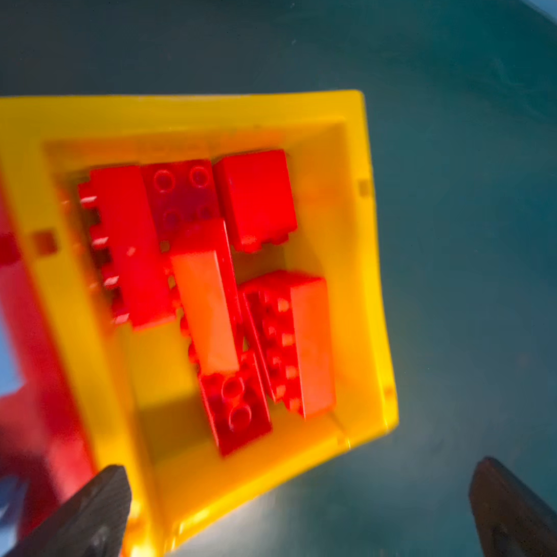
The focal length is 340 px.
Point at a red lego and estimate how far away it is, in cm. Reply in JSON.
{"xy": [252, 176], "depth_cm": 16.7}
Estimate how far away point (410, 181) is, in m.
0.257
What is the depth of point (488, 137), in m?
0.290
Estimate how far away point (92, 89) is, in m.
0.162
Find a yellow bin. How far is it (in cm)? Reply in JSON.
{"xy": [54, 138], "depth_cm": 10.1}
